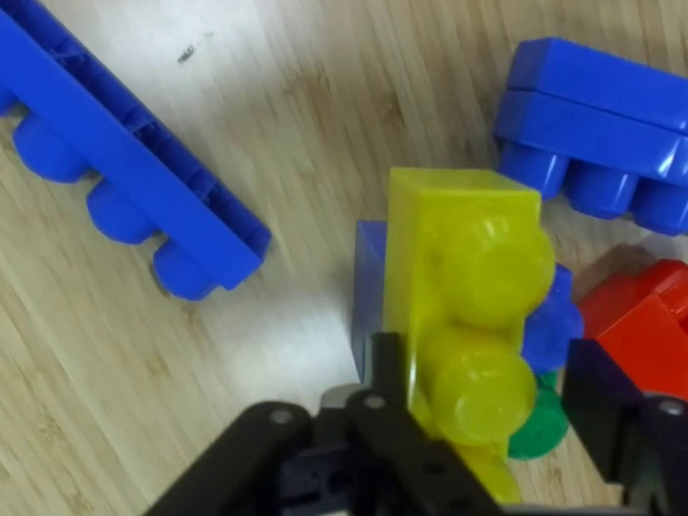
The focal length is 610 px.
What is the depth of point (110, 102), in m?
0.214
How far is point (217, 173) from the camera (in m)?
0.240
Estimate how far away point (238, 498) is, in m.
0.094
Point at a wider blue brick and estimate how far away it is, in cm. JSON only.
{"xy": [10, 59], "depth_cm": 18.9}
